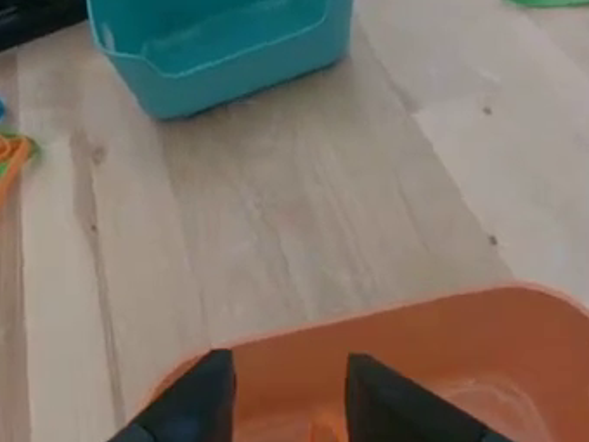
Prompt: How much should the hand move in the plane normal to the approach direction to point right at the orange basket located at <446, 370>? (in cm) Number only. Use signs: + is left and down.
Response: -6.9, 5.6

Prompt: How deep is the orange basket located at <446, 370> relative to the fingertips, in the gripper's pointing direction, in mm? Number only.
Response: 98

